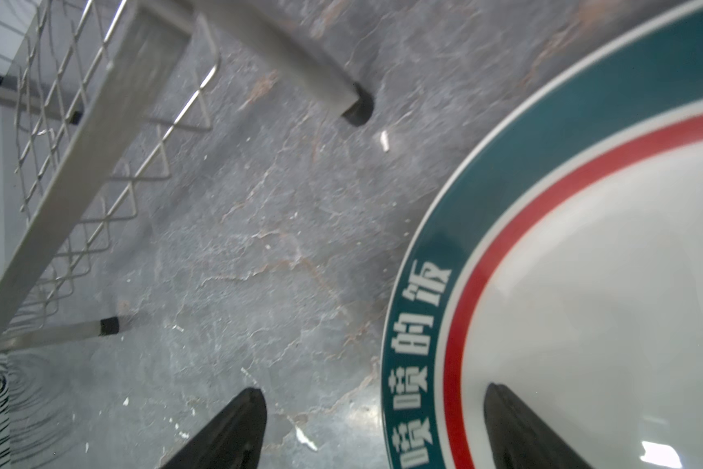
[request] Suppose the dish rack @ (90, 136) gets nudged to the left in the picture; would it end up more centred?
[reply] no
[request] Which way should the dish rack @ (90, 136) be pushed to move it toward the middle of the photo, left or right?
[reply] right
